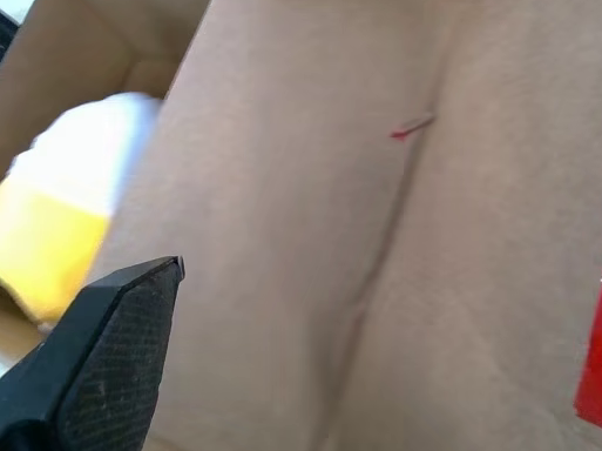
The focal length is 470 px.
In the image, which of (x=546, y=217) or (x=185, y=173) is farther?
(x=185, y=173)

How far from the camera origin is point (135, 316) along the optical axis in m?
0.077

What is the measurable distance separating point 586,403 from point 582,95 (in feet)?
0.237

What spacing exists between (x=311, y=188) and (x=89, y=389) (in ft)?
0.350

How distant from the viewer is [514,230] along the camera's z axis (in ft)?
0.347

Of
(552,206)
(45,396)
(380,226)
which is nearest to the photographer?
(45,396)

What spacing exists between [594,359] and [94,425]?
0.070 meters

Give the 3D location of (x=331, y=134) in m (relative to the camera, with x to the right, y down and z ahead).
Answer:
(0.011, -0.032, 0.163)

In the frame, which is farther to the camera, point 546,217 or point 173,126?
point 173,126

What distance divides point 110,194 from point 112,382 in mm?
128

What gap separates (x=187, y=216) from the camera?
0.530ft

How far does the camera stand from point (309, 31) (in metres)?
0.179

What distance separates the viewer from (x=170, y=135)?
0.174 meters

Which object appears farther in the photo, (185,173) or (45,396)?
(185,173)

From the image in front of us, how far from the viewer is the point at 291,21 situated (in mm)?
182

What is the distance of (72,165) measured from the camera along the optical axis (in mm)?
193

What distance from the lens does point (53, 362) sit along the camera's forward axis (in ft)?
0.204

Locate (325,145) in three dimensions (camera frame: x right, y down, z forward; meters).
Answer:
(0.009, -0.028, 0.162)

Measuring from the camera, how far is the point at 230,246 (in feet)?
0.510

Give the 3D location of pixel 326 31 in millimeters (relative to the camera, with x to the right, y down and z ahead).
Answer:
(10, -74, 177)

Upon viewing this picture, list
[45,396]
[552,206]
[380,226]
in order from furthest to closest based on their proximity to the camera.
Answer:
1. [380,226]
2. [552,206]
3. [45,396]

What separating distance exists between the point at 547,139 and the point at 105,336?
0.333ft
